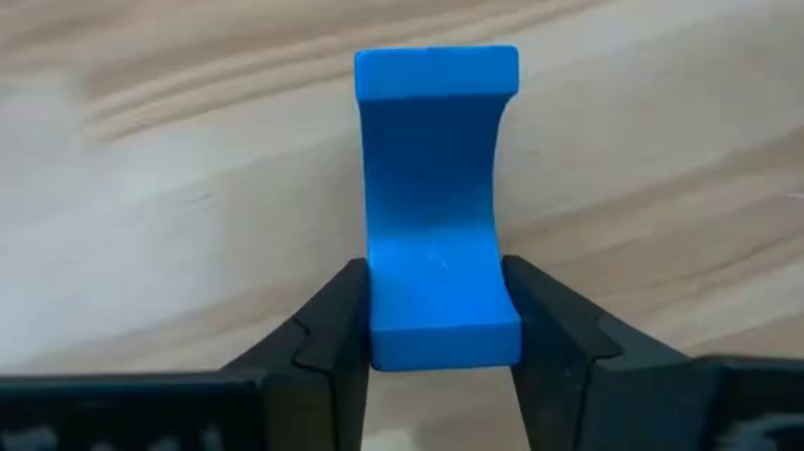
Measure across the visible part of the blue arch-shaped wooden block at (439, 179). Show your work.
Actual span ≈ 6.1 cm
Endpoints: (435, 48), (447, 368)
Apparent span = √((447 − 435)² + (368 − 48)²) = 320 px
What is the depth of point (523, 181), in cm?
12.6
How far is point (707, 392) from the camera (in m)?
0.041
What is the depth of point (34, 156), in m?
0.127
